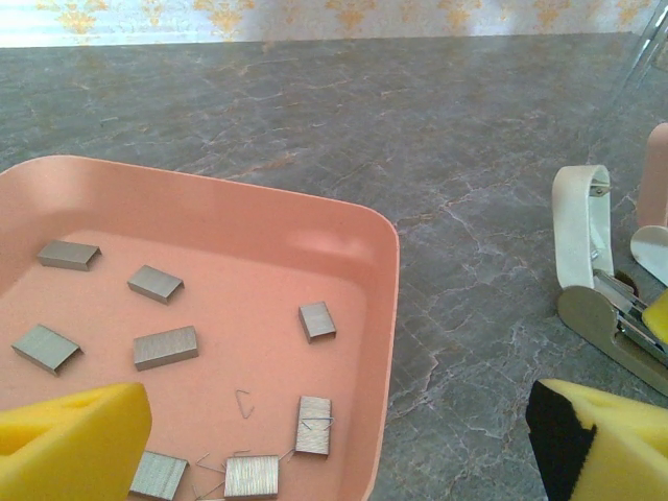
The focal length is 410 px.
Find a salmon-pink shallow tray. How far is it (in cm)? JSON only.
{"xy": [256, 253], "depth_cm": 21.0}
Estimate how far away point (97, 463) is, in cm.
7.8
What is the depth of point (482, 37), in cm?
53.8
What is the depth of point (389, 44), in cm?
48.6
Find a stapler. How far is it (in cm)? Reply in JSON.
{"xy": [599, 303], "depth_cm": 18.5}
